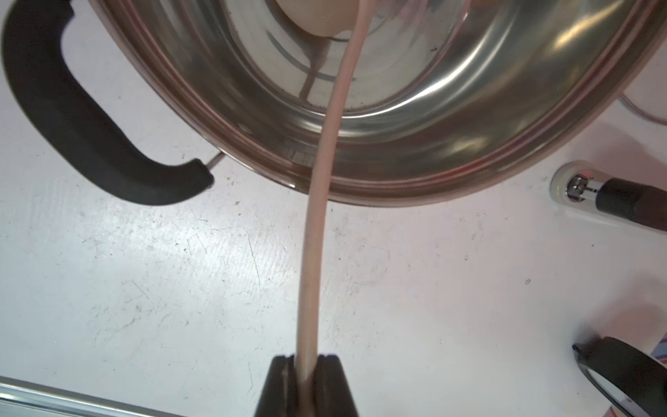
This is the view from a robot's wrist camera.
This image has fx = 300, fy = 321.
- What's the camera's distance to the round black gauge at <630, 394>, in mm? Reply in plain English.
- Seen from the camera, the round black gauge at <630, 394> lies at a depth of 299 millimetres.
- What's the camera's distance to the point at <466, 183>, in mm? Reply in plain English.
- Seen from the camera, the point at <466, 183> lies at a depth of 142 millimetres.
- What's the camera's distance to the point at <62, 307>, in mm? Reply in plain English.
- Seen from the camera, the point at <62, 307> lies at a depth of 244 millimetres.
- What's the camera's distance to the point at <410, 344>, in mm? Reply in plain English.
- Seen from the camera, the point at <410, 344> lies at a depth of 320 millimetres.
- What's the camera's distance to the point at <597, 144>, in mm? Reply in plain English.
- Seen from the camera, the point at <597, 144> lies at a depth of 290 millimetres.
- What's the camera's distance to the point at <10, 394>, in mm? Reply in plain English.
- Seen from the camera, the point at <10, 394> lies at a depth of 256 millimetres.
